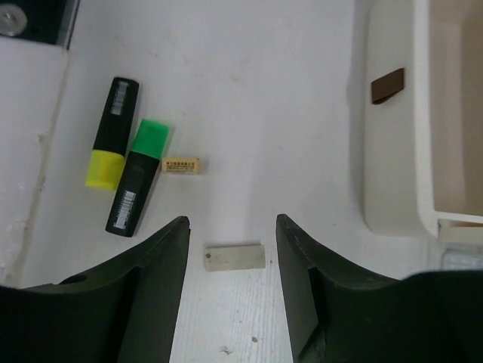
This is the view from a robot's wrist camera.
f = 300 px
- Which image half, right or left, should the arm drop a lid in so it shares a side with the brown handle?
[A] left
[B] right
- B
- If you swept your gaze across the photo from one side edge to the other, which edge, left or right, should you start from to reach the brown handle as late as possible?
[A] left
[B] right
- A
